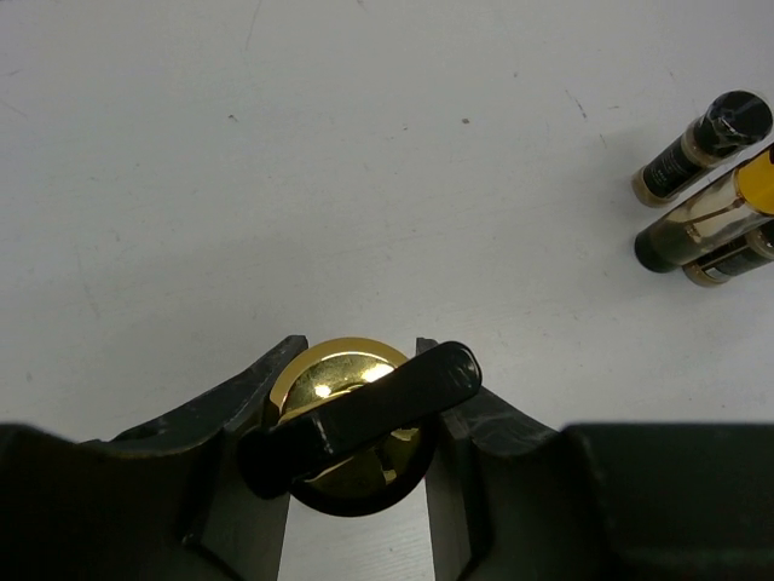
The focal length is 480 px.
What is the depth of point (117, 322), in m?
0.36
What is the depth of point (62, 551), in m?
0.04
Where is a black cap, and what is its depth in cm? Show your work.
Position in the image: (738, 120)
Opposite edges: (719, 97), (743, 146)
Size in pixels = sqrt((743 - 719)**2 + (146 - 97)**2) = 55 px
Actual size ~ 3.7 cm
Distance from the camera = focal length * actual size / size in pixels = 480 * 3.7 / 55 = 32.3 cm
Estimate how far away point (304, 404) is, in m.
0.09
